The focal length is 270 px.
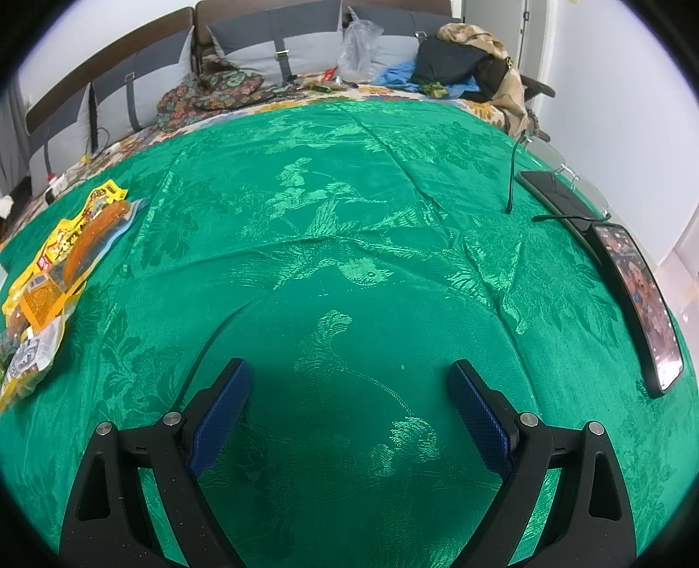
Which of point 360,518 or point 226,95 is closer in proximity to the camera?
point 360,518

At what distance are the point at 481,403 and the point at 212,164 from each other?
0.318 metres

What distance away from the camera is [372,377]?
11.5cm

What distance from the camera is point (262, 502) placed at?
0.081 m

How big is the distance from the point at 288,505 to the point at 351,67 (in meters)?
1.213

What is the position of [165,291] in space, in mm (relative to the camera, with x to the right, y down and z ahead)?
(-116, 1, 146)

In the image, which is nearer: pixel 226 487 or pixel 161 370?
pixel 226 487

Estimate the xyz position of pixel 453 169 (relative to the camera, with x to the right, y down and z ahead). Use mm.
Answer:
(104, -116, 229)

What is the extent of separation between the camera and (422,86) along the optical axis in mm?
744

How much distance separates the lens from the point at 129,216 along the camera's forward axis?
0.637 feet

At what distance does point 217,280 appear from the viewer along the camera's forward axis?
0.150 m

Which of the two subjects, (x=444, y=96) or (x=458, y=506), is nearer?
(x=458, y=506)

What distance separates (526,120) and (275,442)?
1.163 meters

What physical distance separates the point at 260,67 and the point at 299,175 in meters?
0.998

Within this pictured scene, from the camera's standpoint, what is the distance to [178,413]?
0.067m

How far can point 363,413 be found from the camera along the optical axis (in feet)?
0.346

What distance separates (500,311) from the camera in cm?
13.3
